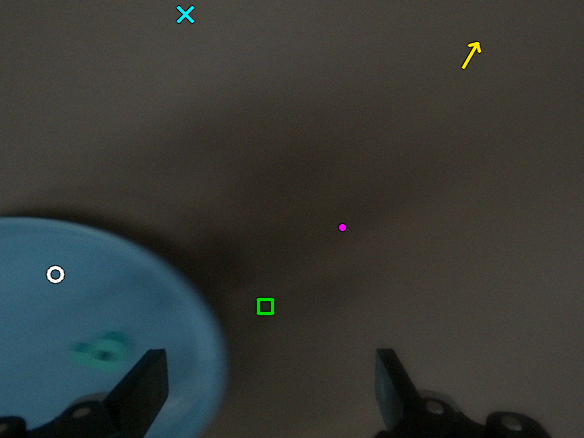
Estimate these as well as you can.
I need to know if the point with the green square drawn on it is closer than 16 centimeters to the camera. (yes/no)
No
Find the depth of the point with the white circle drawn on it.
20.2 centimeters
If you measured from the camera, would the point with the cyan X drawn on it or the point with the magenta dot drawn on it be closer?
The point with the cyan X drawn on it
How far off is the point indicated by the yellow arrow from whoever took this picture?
20.5 centimeters
